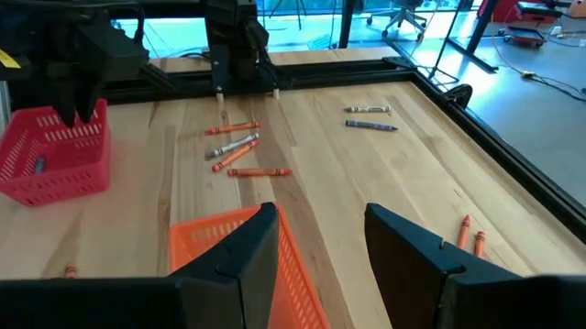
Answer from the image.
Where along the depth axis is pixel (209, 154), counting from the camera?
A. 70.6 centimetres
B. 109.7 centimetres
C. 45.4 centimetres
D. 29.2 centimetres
C
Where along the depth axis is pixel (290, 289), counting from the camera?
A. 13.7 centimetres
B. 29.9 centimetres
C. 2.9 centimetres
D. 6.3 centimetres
B
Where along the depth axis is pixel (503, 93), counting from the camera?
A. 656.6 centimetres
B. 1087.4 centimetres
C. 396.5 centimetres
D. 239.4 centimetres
D
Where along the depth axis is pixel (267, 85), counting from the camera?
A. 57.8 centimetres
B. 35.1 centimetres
A
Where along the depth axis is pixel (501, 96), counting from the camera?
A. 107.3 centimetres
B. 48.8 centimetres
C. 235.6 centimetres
C
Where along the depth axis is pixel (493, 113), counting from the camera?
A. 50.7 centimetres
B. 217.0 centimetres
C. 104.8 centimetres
B
